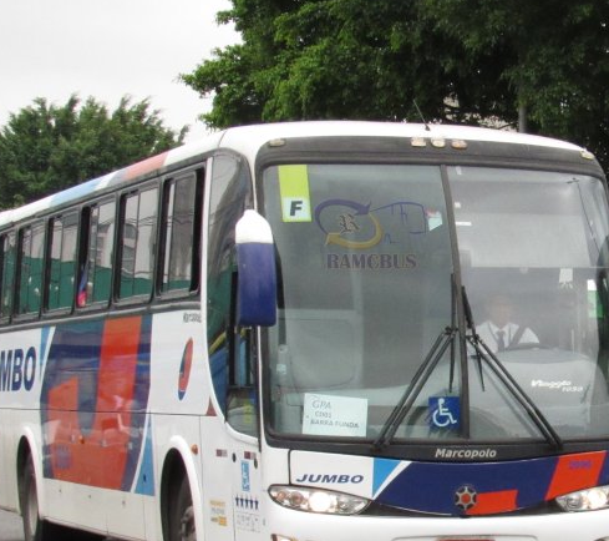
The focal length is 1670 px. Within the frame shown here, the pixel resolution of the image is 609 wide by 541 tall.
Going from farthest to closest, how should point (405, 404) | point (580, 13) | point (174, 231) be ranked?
point (580, 13), point (174, 231), point (405, 404)

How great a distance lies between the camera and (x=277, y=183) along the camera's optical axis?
11010 millimetres

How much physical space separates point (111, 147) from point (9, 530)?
44863 millimetres

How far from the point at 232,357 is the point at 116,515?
343 cm

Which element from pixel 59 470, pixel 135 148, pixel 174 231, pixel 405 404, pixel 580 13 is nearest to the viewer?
pixel 405 404

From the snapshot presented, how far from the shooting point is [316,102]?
29543mm

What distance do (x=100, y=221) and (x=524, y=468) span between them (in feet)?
19.0

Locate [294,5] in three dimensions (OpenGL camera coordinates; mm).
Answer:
(-193, 5145, -32606)

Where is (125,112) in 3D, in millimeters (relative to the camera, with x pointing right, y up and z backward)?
(-7138, 6271, -66849)

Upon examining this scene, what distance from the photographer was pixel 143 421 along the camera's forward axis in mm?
13277

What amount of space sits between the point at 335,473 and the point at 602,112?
16.4m

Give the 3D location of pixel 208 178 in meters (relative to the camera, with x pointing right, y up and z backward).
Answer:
(-0.69, 0.66, -12.09)

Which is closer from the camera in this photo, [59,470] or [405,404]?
[405,404]

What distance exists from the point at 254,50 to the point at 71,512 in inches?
791

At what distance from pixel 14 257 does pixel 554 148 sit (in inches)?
322

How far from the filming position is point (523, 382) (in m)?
10.6

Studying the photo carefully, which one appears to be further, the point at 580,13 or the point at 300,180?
the point at 580,13

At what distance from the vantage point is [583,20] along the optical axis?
24.4 meters

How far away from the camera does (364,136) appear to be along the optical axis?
37.1 feet

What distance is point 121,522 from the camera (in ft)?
45.5

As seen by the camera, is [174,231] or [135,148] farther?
[135,148]

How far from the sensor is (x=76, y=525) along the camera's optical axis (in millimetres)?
15212

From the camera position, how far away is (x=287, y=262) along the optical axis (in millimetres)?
10742
